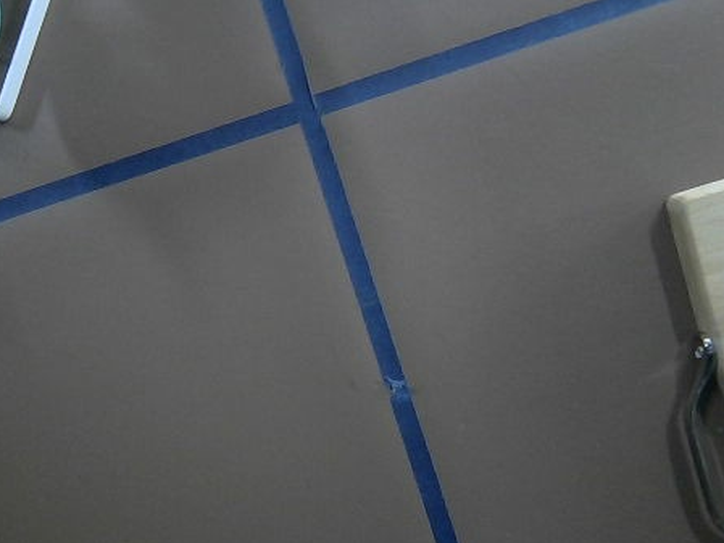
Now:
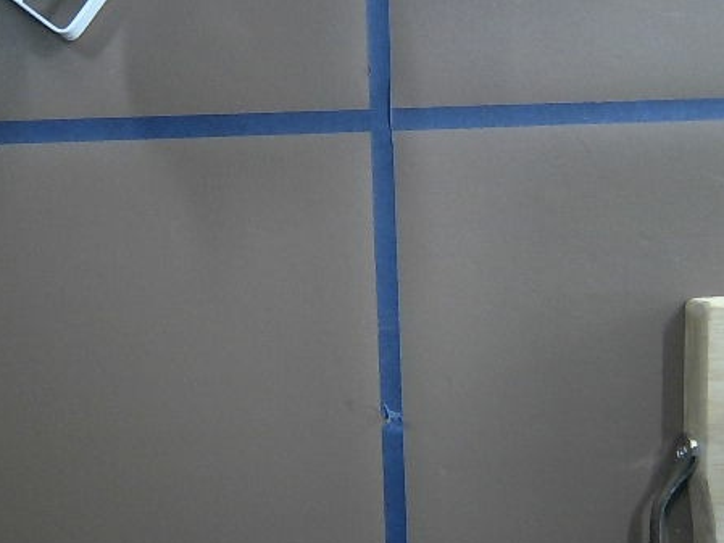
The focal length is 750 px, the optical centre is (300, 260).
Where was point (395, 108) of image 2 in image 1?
[317, 93]
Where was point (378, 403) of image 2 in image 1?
[379, 377]
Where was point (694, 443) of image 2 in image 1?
[707, 341]
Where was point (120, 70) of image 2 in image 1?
[55, 134]
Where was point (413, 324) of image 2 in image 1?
[392, 294]
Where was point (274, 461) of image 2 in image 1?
[296, 454]
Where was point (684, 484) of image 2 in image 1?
[711, 383]
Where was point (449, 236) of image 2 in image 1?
[403, 200]
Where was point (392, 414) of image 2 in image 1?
[396, 384]
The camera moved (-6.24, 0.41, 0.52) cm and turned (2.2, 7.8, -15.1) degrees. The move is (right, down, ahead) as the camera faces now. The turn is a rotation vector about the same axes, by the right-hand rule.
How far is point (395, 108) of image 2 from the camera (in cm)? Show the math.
In image 1: (317, 93)
Lens distortion: small
Without the rotation = (317, 93) rotated by (-2.2, -7.8, 15.1) degrees = (255, 119)
Parallax in x = 255 - 395 = -140 px
Pixels from centre = 255 - 300 = -45 px
Depth = (focal length * move right - pixels from centre * move ahead) / parallax = (750 * (-6.24) - (-45) * 0.52) / (-140) = (-4680 - (-23.4)) / (-140) = -4656.6 / (-140) = 33.3 cm
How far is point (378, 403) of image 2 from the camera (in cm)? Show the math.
In image 1: (379, 377)
Lens distortion: small
Without the rotation = (379, 377) rotated by (-2.2, -7.8, 15.1) degrees = (241, 409)
Parallax in x = 241 - 378 = -137 px
Pixels from centre = 241 - 300 = -59 px
Depth = (focal length * move right - pixels from centre * move ahead) / parallax = (750 * (-6.24) - (-59) * 0.52) / (-137) = (-4680 - (-30.68)) / (-137) = -4649.32 / (-137) = 33.9 cm
